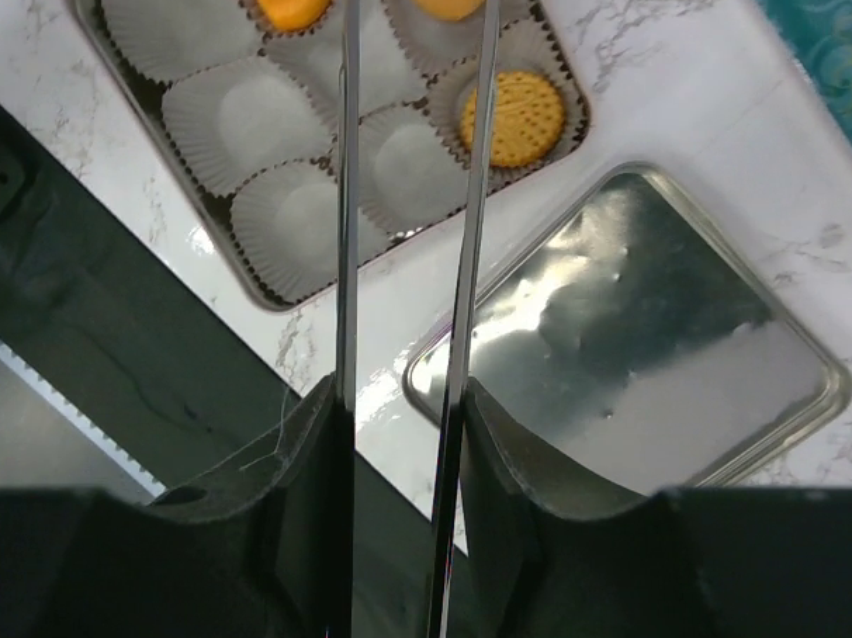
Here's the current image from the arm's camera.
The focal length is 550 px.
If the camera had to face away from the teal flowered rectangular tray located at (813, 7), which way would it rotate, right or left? Left.
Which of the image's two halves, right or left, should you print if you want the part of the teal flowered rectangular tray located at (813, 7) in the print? Right.
